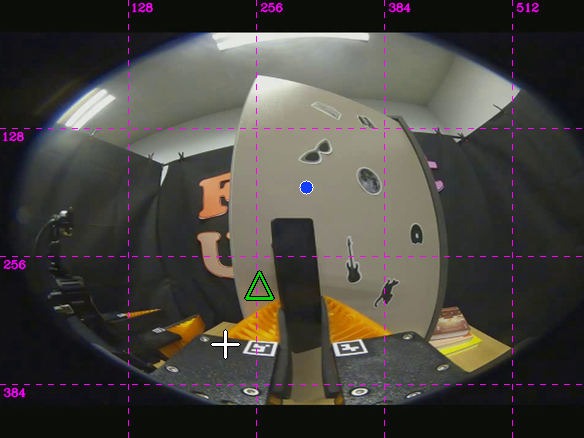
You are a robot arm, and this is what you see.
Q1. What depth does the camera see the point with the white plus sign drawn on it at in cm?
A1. 6.1

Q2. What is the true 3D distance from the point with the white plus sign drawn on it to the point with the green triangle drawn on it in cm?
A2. 6.8

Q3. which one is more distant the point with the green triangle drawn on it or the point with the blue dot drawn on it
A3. point with the blue dot drawn on it

